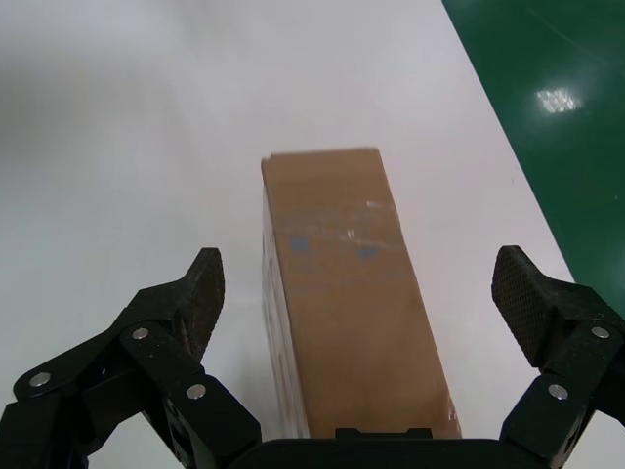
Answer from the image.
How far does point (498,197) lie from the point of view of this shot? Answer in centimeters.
It's about 43.0 centimeters away.
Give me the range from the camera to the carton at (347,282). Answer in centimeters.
It's roughly 15.4 centimeters from the lens.
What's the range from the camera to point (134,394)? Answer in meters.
0.100 meters, roughly.
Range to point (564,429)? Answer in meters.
I'd say 0.071 meters.
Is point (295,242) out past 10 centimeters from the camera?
yes
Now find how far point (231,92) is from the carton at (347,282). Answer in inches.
They're about 14.8 inches apart.
